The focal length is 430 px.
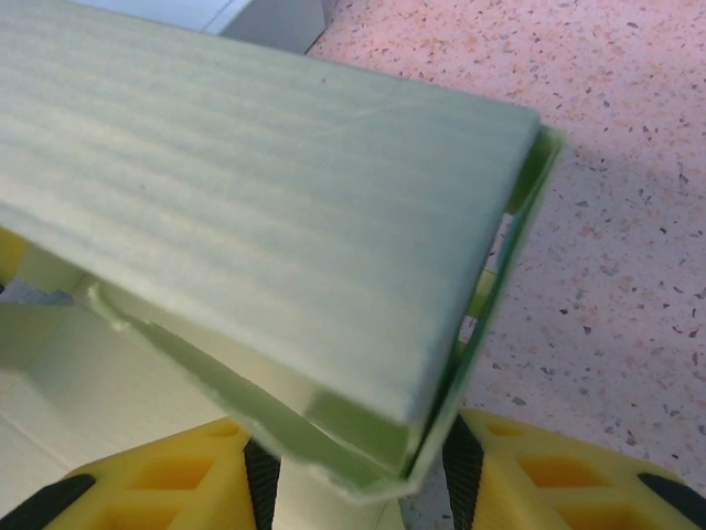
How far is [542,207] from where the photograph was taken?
151 mm

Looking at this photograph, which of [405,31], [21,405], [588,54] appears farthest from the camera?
[405,31]

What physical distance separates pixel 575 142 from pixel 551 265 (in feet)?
0.168

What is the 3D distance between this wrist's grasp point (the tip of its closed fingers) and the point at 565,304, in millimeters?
82

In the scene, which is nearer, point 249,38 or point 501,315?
point 501,315

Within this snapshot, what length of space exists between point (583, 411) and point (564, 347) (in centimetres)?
1.9

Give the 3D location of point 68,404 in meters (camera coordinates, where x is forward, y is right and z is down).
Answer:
(0.149, -0.100, 0.047)

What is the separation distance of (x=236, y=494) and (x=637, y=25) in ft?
0.718

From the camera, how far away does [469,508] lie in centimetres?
7.6

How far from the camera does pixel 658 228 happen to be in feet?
0.463

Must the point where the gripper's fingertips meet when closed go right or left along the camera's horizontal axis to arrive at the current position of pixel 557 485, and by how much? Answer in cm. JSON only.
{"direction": "right", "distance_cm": 3.2}

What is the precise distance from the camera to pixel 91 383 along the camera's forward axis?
150mm

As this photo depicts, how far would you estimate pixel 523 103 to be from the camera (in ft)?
0.556

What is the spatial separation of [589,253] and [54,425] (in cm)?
19.1

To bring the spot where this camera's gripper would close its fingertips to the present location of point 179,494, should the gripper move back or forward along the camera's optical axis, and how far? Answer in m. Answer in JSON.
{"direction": "back", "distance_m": 0.034}

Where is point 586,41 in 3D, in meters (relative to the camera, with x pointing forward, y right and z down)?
(0.176, 0.096, -0.094)

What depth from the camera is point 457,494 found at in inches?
3.31

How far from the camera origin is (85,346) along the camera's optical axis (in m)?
0.156

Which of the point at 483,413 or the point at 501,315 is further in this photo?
the point at 501,315

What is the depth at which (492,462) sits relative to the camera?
6.6cm

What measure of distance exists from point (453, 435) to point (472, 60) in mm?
159

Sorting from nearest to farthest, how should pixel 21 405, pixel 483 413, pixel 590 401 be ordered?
pixel 483 413 < pixel 590 401 < pixel 21 405

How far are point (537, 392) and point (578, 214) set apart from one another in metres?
0.063

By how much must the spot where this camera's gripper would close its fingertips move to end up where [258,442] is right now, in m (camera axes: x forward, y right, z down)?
(-0.016, -0.019, -0.004)

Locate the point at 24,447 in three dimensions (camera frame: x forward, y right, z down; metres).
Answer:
(0.147, -0.114, 0.061)

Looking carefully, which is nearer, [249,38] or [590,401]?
[590,401]

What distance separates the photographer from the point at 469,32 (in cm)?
18.9
